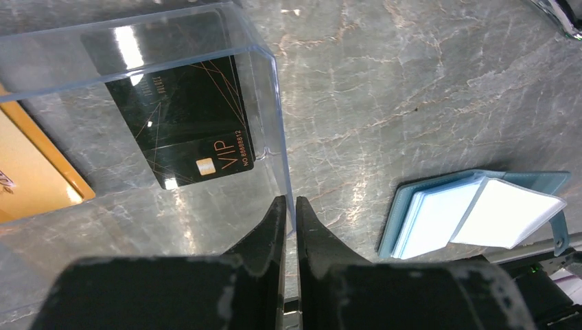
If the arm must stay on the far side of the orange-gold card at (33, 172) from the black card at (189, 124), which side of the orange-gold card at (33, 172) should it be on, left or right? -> left
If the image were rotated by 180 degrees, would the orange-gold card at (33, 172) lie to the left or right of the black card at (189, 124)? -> right
